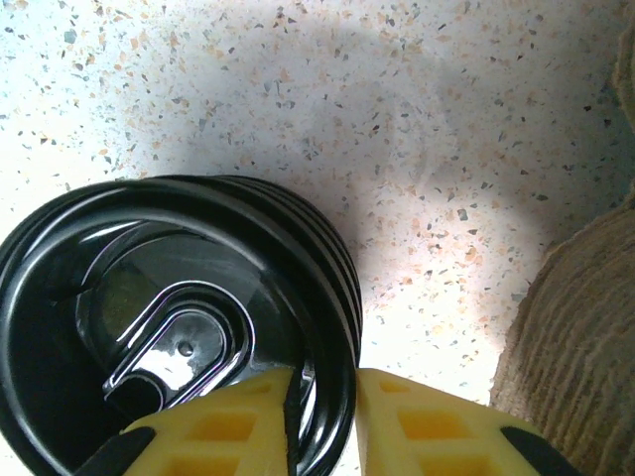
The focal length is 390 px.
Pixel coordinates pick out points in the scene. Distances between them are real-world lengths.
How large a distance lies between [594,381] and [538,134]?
0.298 feet

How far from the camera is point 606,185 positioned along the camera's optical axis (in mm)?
136

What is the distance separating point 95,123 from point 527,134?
15.6 cm

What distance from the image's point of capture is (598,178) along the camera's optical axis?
0.443 feet

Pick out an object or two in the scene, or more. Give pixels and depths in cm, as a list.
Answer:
- brown pulp carriers (575, 327): 8.3 cm
- top lid (169, 317): 11.2 cm

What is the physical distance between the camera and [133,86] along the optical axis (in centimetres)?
13.9

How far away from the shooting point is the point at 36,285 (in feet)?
0.298

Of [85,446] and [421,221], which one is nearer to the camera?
[85,446]

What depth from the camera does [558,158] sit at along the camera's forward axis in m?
0.134

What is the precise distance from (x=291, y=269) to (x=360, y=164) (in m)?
0.074

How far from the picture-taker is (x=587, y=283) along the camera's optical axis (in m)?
0.086

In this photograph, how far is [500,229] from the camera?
14.3 cm

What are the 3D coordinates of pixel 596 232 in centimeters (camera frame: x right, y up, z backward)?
(7.0, 0.2, -9.7)

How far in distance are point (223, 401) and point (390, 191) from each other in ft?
0.313

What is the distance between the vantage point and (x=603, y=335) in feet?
0.245

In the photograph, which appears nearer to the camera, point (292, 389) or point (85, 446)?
point (292, 389)

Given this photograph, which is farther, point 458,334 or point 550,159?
point 458,334

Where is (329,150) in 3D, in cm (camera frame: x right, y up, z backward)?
(0.4, 3.3, -14.0)
